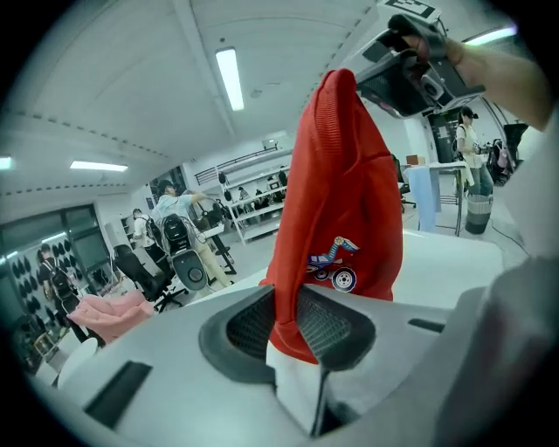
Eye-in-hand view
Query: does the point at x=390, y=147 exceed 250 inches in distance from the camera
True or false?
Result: false
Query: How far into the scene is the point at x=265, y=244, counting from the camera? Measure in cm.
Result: 278 centimeters
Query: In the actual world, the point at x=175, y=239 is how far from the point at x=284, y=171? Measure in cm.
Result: 255 centimeters
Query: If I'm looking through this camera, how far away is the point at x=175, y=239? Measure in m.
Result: 1.12 meters
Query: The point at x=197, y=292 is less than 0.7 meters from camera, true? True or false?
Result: false
